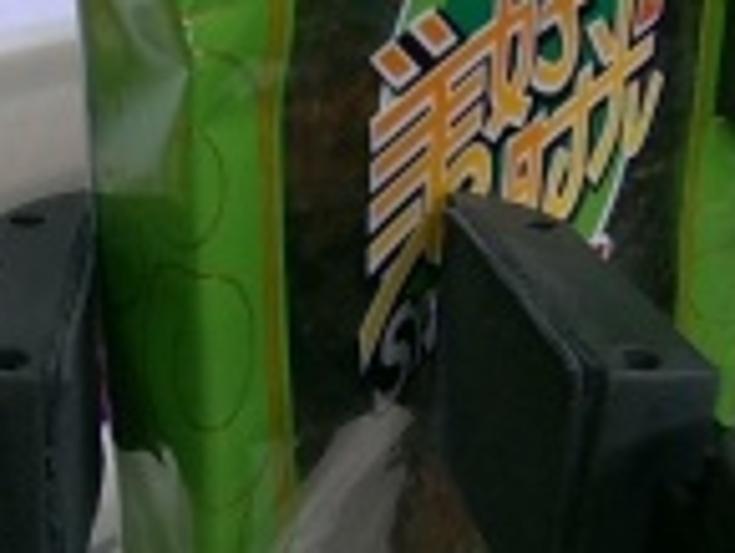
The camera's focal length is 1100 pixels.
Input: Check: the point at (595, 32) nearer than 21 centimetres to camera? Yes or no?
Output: yes
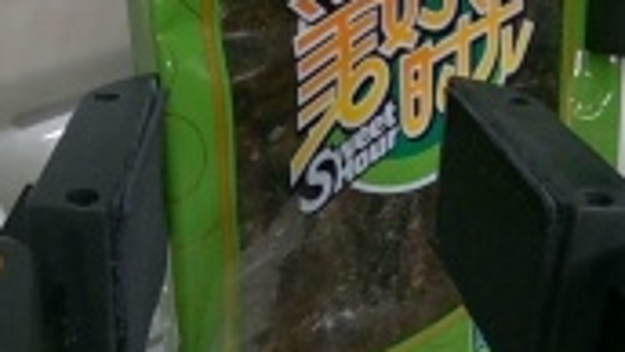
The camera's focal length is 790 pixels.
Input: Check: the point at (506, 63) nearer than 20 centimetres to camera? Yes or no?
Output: yes
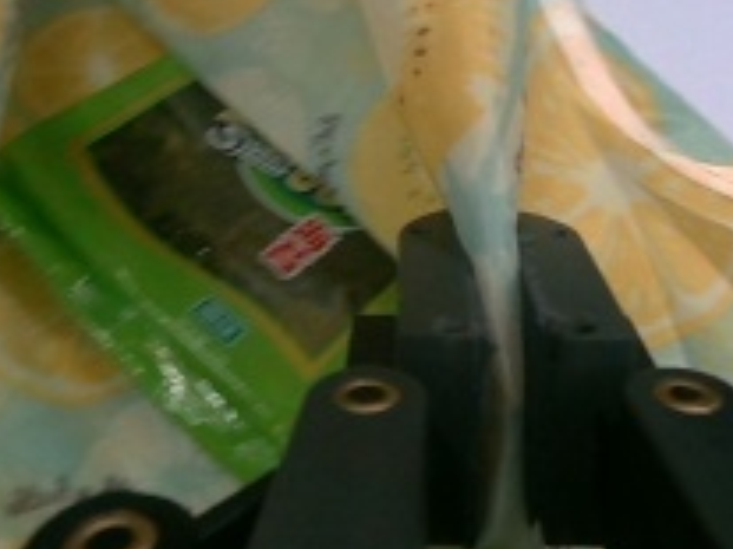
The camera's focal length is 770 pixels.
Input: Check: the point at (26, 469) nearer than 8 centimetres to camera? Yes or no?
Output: no
